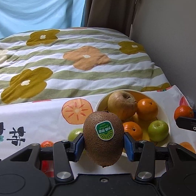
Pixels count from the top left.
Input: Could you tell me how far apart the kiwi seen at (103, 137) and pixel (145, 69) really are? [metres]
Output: 0.774 meters.
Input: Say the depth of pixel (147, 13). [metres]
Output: 1.038 meters.
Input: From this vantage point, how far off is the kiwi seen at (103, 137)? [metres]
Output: 0.129 meters.
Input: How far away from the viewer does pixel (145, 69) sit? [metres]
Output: 0.814 meters.
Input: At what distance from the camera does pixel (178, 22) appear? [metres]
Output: 0.761 meters.
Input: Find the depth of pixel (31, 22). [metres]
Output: 1.189 meters.
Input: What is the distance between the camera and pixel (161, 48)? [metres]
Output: 1.006 meters.
